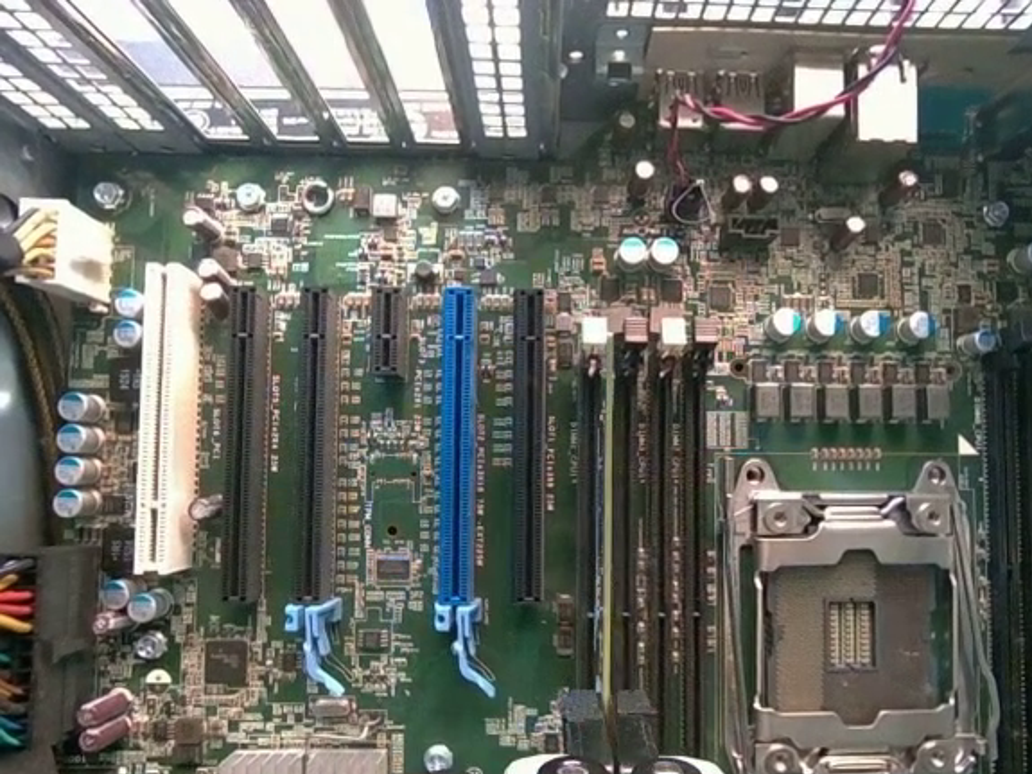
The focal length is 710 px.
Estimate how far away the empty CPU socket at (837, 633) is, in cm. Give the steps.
True size ≈ 7.4 cm
Opposite edges: (733, 639), (974, 626)
Size in pixels = √((974 - 733)² + (639 - 626)²) = 241 px
Distance = focal length × true size / size in pixels = 710 × 7.4 / 241 = 21.8 cm
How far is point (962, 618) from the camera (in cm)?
21.1
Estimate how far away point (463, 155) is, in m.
0.213
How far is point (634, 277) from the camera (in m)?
0.215
